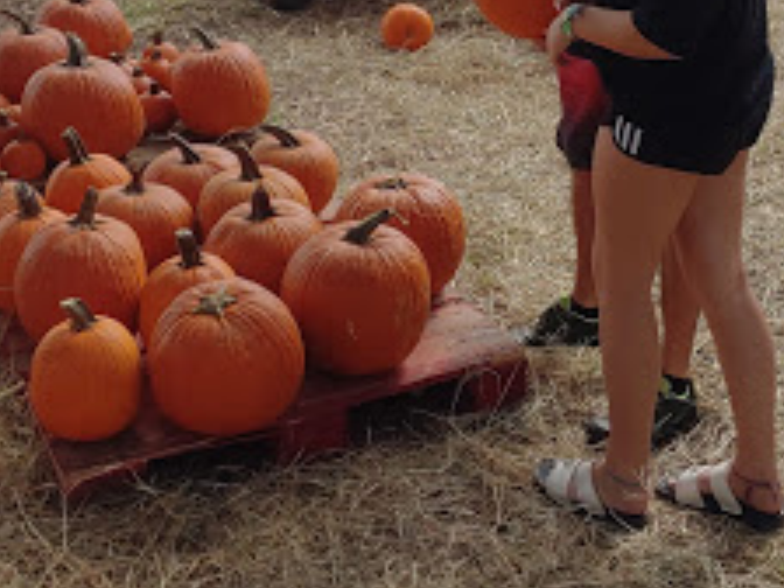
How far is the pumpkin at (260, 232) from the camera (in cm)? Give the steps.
Endpoints: (284, 198), (239, 276)
Actual size ≈ 22.6 cm
Apparent size = √((284 - 239)² + (276 - 198)²) = 90 px
Focal length ≈ 1300 px
Distance = focal length × actual size / apparent size = 1300 × 22.6 / 90 = 326.4 cm
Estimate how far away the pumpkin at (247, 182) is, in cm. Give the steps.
Endpoints: (197, 226), (305, 191)
Actual size ≈ 31.0 cm
Apparent size = √((305 - 197)² + (226 - 191)²) = 114 px
Distance = focal length × actual size / apparent size = 1300 × 31.0 / 114 = 353.5 cm
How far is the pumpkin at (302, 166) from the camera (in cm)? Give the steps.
Endpoints: (258, 126), (336, 192)
Actual size ≈ 30.2 cm
Apparent size = √((336 - 258)² + (192 - 126)²) = 102 px
Distance = focal length × actual size / apparent size = 1300 × 30.2 / 102 = 384.9 cm
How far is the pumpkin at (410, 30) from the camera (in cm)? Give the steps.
Endpoints: (380, 27), (434, 27)
Actual size ≈ 27.4 cm
Apparent size = 434 - 380 = 54 px
Distance = focal length × actual size / apparent size = 1300 × 27.4 / 54 = 659.6 cm
